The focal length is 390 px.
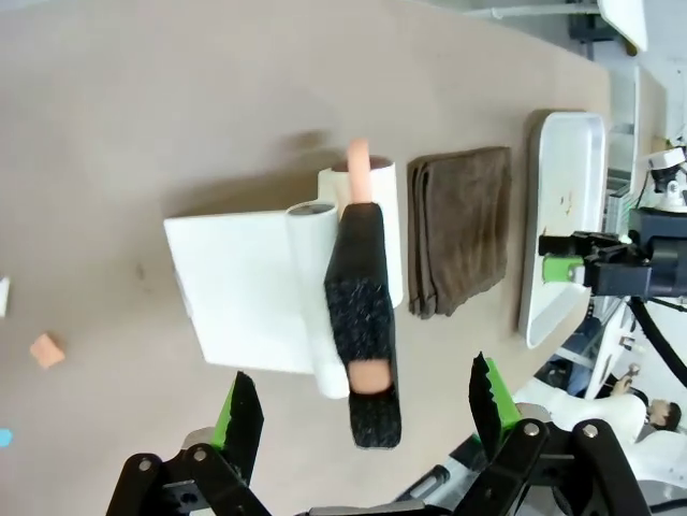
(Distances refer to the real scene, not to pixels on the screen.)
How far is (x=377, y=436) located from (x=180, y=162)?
0.185 meters

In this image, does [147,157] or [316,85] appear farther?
[316,85]

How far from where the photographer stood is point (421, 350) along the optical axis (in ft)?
1.376

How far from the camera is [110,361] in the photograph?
212 millimetres

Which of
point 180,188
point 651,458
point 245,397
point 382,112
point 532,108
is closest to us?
point 245,397

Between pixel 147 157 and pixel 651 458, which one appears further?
pixel 651 458

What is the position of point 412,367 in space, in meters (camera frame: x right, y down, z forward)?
(0.067, 0.099, 0.418)

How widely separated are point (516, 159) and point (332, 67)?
0.289 metres

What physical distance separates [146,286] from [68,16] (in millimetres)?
173

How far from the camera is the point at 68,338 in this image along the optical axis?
191 millimetres

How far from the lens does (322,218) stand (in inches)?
6.78

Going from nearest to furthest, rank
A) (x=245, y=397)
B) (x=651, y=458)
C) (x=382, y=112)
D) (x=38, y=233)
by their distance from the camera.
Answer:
(x=245, y=397)
(x=38, y=233)
(x=382, y=112)
(x=651, y=458)

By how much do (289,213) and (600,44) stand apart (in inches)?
149.95

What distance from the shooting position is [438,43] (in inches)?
12.02

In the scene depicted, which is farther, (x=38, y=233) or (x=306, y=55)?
(x=306, y=55)

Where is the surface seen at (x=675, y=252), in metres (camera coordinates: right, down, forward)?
(0.290, -0.023, 0.261)

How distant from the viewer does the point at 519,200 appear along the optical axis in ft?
1.541

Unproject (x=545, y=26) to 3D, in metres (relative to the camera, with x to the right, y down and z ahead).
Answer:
(1.370, -1.779, 2.092)

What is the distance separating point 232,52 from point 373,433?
0.741ft

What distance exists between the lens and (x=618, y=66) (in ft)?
7.951

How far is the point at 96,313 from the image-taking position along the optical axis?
0.654ft

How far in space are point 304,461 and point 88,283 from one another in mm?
264

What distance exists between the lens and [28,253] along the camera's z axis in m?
0.163
